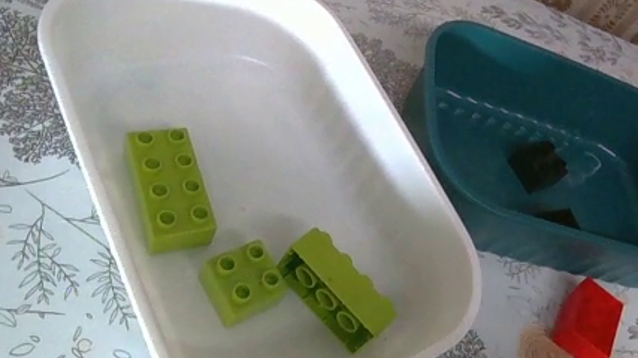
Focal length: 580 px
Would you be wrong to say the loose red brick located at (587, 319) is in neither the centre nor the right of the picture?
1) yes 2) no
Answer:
1
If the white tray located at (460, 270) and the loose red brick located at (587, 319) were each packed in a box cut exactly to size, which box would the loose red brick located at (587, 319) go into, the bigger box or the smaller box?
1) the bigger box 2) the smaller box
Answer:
2
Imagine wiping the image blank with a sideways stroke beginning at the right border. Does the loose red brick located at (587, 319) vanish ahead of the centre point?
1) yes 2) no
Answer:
1
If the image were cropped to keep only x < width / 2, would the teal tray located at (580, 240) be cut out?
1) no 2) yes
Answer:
2
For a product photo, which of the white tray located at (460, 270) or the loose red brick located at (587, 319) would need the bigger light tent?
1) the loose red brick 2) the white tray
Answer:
2
